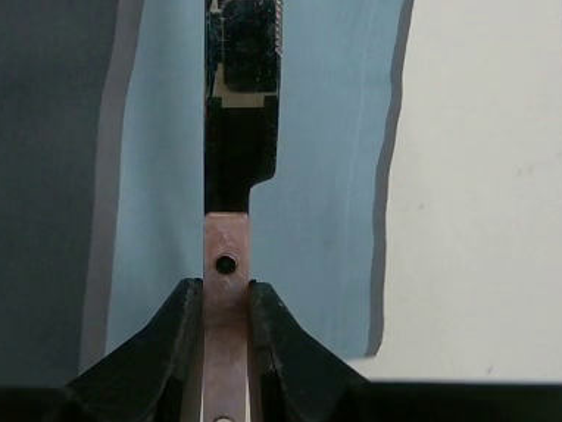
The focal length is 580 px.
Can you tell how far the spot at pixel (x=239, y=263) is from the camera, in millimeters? approximately 132 millimeters
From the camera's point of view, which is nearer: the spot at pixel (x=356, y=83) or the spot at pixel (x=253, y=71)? the spot at pixel (x=253, y=71)
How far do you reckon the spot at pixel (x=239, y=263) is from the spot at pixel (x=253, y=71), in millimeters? approximately 43 millimeters
